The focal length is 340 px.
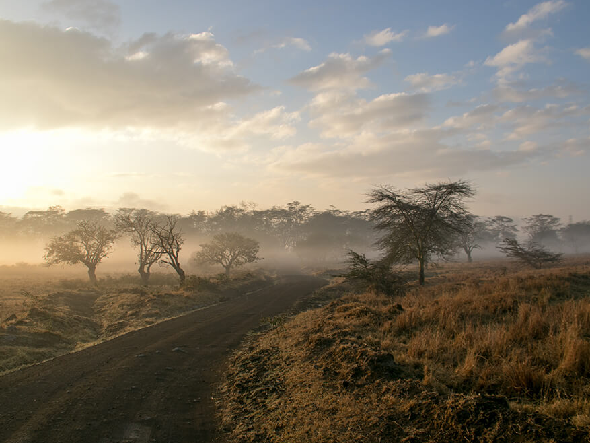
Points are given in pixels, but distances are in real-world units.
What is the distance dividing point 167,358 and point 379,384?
671 cm

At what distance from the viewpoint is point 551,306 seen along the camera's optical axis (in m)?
10.3

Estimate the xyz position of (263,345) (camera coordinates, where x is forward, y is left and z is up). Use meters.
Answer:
(10.82, 1.02, -3.94)

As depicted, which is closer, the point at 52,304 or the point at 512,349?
the point at 512,349

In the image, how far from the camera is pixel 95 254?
3293 cm

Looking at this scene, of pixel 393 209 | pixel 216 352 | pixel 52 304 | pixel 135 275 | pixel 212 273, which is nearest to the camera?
pixel 216 352

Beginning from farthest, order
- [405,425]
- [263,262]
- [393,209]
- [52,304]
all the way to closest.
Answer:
1. [263,262]
2. [393,209]
3. [52,304]
4. [405,425]

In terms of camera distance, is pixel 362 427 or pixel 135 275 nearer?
pixel 362 427

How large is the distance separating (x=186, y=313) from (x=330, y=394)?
14009 millimetres

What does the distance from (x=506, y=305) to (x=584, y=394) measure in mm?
6606

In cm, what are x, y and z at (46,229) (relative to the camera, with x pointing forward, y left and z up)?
(7626, 5688, -187)

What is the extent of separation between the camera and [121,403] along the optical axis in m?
6.74

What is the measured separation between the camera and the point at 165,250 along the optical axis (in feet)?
95.6

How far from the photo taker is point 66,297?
21802mm

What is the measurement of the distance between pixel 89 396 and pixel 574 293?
1678cm

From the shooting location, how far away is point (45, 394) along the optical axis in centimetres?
716

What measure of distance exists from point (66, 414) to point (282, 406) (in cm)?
406

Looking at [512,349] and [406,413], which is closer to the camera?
[406,413]

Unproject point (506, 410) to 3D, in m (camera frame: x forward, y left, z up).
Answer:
(4.42, -2.67, -2.39)

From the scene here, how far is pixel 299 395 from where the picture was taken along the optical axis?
6.29m

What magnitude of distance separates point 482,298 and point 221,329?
32.2 ft

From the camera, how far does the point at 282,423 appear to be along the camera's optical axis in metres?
5.53

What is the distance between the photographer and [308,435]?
4.91 m
